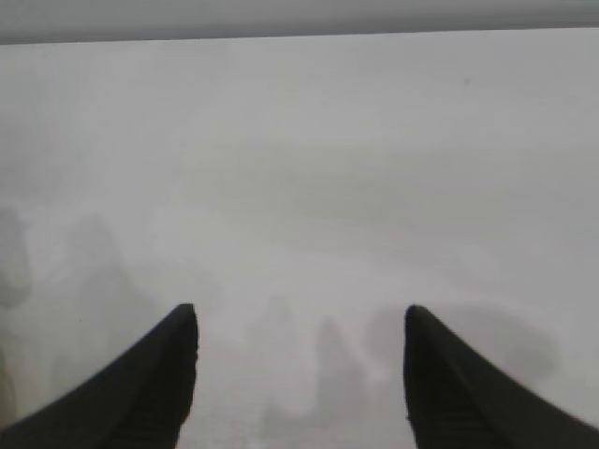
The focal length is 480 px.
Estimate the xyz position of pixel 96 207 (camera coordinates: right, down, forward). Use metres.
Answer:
(-0.162, -0.006, 0.380)

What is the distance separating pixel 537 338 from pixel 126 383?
0.733 feet

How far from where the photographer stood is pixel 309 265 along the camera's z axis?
0.995 ft

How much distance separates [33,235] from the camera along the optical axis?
1.275 ft

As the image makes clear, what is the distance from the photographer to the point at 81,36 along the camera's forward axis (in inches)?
20.35

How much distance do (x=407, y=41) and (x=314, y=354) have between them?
241 mm

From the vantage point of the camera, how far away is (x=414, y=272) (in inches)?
11.04

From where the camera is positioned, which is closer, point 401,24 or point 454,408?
point 454,408

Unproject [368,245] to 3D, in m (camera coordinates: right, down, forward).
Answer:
(0.041, 0.019, 0.296)

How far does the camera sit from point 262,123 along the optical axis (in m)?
0.366

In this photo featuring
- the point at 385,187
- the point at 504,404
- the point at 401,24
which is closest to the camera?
the point at 504,404

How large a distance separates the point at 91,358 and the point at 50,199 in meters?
0.148

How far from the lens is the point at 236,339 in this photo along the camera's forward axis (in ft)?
0.976

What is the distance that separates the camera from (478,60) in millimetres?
333

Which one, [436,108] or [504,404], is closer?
[504,404]

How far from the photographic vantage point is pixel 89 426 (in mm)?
70

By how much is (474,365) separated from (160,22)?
47.2 cm

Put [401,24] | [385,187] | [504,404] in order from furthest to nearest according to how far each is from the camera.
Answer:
[401,24], [385,187], [504,404]

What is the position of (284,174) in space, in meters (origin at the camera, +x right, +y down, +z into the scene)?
(-0.013, -0.028, 0.339)

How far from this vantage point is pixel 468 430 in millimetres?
83

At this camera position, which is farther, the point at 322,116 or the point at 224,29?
the point at 224,29

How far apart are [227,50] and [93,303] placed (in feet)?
0.773

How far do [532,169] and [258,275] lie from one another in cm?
17.9
